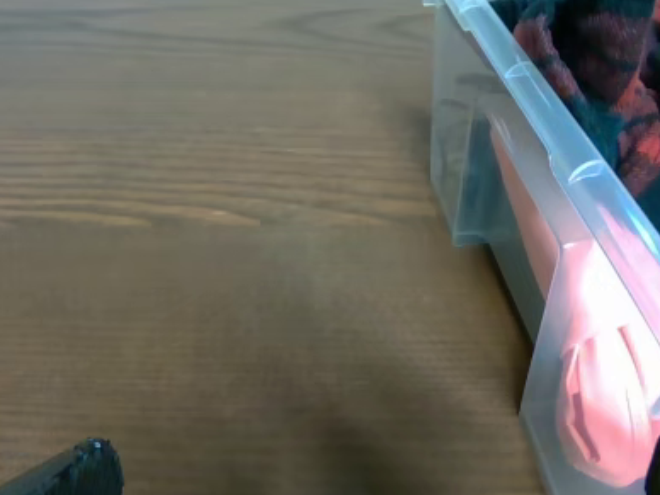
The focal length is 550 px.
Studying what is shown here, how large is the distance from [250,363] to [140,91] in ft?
0.836

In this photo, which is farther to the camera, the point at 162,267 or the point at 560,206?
the point at 162,267

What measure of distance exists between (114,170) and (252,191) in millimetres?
89

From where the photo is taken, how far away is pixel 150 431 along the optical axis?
9.19 inches

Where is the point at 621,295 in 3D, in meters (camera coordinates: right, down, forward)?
(0.078, 0.013, 0.140)

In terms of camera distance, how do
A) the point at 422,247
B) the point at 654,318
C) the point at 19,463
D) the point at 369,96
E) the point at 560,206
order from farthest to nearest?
1. the point at 369,96
2. the point at 422,247
3. the point at 19,463
4. the point at 560,206
5. the point at 654,318

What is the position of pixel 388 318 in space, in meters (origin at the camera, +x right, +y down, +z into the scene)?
(0.029, 0.035, 0.271)

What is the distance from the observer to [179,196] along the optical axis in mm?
337

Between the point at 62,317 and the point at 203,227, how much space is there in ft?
0.279

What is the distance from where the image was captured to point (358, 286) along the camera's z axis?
286 millimetres

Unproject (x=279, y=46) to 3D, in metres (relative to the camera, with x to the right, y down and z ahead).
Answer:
(-0.040, -0.165, 0.465)

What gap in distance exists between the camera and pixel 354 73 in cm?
43.4

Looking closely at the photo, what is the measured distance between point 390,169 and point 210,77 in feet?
0.562

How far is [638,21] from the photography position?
157 millimetres

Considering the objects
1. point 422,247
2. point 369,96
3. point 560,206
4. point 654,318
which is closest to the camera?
point 654,318

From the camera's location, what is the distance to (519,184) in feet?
0.608

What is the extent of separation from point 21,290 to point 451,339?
21.6 centimetres

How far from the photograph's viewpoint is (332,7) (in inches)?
20.34

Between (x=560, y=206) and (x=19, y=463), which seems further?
(x=19, y=463)

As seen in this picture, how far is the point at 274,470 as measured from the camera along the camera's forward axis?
220 mm

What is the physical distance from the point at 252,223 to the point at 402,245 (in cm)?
8.6

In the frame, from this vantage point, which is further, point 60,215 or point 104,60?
point 104,60

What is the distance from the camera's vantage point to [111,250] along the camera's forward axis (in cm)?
30.6
